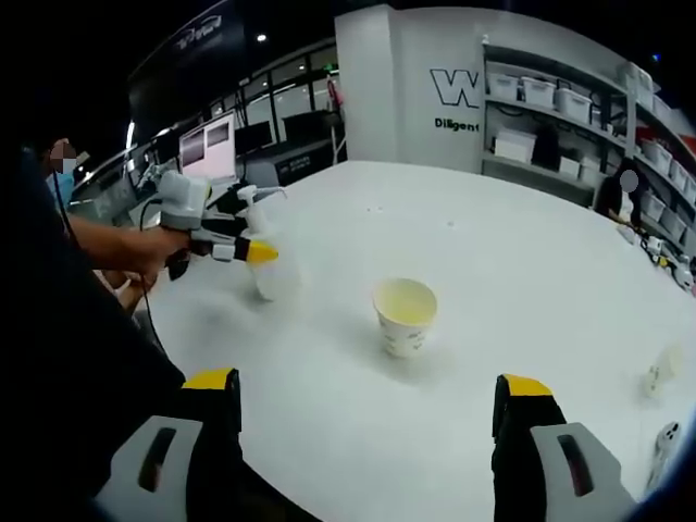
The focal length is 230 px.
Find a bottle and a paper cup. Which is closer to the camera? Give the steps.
Bottle: pixel (276, 277), depth: about 36.4 cm
Paper cup: pixel (405, 303), depth: about 27.7 cm
Comparison: 27.7 < 36.4
Closer: paper cup
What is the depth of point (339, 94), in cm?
259.4
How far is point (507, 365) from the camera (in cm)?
24.2
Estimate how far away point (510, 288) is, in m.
0.36
